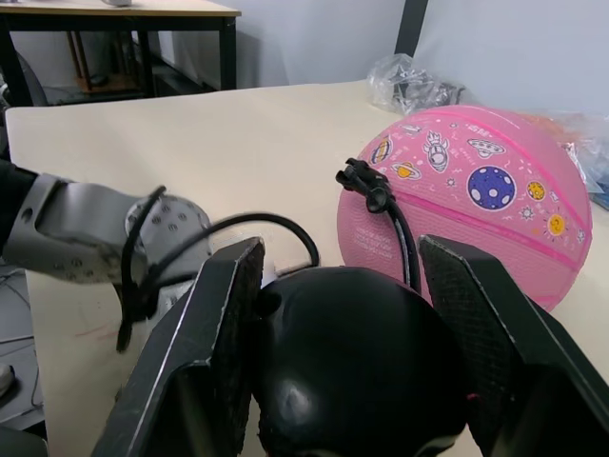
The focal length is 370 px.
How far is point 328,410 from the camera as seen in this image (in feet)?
0.200

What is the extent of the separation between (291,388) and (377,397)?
0.048ft

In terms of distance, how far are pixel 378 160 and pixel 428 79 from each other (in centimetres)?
54.0

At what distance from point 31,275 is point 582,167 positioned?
62.6 centimetres

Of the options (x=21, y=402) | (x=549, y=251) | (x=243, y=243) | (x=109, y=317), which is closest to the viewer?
(x=243, y=243)

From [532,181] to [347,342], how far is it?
0.627 ft

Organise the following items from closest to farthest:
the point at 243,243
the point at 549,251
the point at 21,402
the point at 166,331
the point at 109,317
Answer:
the point at 166,331, the point at 243,243, the point at 549,251, the point at 109,317, the point at 21,402

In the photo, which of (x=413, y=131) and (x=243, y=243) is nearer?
(x=243, y=243)

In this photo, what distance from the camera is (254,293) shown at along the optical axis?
85 millimetres

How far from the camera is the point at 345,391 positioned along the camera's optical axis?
62 mm

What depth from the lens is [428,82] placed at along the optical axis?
2.276 feet

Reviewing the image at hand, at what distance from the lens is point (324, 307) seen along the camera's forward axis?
0.073 meters

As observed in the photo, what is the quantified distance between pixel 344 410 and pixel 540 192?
199 millimetres

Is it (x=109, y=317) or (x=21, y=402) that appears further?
(x=21, y=402)

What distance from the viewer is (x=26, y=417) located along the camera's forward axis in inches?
34.10

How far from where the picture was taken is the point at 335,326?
2.76 inches

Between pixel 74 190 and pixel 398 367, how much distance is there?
23.6 cm

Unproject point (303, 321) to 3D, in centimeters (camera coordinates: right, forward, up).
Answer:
(-0.1, 7.1, -1.8)

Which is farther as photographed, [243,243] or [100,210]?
[100,210]

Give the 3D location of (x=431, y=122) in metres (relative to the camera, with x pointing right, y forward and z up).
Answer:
(0.084, 0.247, 0.069)

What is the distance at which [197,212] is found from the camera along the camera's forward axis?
0.249 m

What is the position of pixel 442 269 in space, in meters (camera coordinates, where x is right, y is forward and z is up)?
(0.031, 0.084, -0.010)

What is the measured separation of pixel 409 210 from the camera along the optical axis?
8.78 inches
